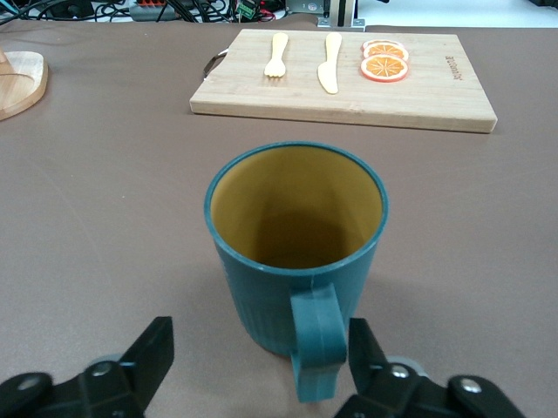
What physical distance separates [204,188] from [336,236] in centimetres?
14.3

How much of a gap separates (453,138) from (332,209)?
218 millimetres

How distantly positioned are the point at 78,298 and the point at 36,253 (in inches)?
2.53

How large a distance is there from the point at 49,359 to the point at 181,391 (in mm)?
87

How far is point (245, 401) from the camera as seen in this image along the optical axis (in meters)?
0.182

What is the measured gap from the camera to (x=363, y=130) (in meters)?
0.359

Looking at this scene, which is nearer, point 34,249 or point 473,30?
point 34,249

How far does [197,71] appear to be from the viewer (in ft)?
1.559

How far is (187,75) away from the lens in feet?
1.541

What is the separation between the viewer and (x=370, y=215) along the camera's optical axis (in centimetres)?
16.5

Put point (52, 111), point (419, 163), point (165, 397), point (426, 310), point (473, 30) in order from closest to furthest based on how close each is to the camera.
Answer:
1. point (165, 397)
2. point (426, 310)
3. point (419, 163)
4. point (52, 111)
5. point (473, 30)

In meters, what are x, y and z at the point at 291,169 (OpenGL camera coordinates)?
(0.006, 0.024, -0.189)

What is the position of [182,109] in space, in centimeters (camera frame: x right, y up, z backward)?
(-11.9, 12.4, -40.4)

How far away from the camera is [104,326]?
21.5 centimetres

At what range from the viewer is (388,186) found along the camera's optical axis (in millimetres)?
296

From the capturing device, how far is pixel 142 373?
12.1 centimetres

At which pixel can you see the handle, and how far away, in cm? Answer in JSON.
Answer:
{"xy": [316, 345], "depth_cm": 12.1}

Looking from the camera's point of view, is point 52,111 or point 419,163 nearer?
point 419,163
